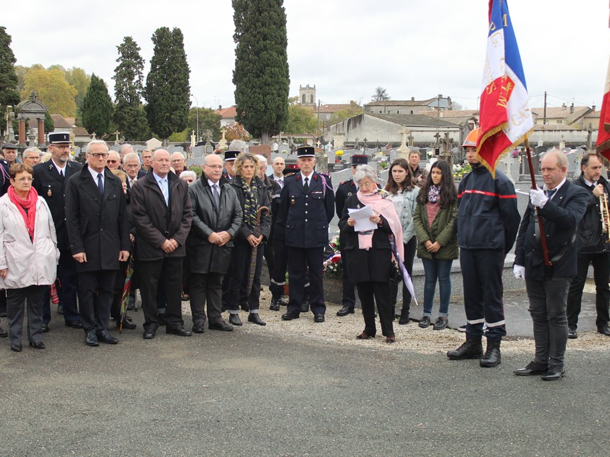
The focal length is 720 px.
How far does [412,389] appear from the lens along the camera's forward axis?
5835 mm

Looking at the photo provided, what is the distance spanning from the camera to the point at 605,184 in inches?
330

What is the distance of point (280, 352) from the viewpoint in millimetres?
6986

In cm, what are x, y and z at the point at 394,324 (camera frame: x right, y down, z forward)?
(108, 116, 865)

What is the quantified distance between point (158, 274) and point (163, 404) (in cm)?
260

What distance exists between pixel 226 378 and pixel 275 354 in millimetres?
892

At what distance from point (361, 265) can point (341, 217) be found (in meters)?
1.36

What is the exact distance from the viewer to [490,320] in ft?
21.8

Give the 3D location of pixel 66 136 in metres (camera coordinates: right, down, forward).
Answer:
(-2.76, -1.06, 8.27)

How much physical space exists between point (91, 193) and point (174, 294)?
142cm

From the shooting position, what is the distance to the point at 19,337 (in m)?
6.97

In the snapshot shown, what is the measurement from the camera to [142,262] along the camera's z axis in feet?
25.5

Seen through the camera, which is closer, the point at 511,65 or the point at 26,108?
the point at 511,65

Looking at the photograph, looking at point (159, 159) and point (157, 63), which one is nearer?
point (159, 159)

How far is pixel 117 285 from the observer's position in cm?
813

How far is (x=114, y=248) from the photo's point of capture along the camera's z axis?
742 cm

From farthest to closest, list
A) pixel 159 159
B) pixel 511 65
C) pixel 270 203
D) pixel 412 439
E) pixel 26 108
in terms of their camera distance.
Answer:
pixel 26 108, pixel 270 203, pixel 159 159, pixel 511 65, pixel 412 439

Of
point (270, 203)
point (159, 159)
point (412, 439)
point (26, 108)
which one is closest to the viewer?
point (412, 439)

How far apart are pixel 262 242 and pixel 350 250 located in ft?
5.33

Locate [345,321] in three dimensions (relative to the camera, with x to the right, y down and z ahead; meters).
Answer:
(0.49, 1.14, 8.76)

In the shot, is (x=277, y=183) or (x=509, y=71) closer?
(x=509, y=71)

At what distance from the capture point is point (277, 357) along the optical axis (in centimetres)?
681

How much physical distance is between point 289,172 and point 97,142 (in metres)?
3.08
